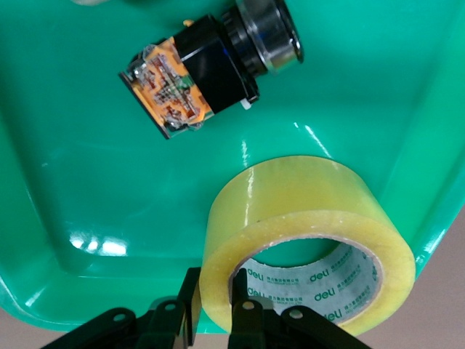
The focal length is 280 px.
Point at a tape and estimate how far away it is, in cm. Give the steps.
Location: (293, 198)
Endpoints: (205, 241), (409, 248)
Apparent size = sqrt((409 - 205)^2 + (248 - 241)^2) = 204 px
True size: about 9.5 cm
Distance = focal length * true size / apparent size = 280 * 9.5 / 204 = 13.0 cm
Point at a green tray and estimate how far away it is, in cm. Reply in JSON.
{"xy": [105, 200], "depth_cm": 17.0}
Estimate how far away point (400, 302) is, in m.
0.148
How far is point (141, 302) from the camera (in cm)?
20.3
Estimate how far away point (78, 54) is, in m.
0.125
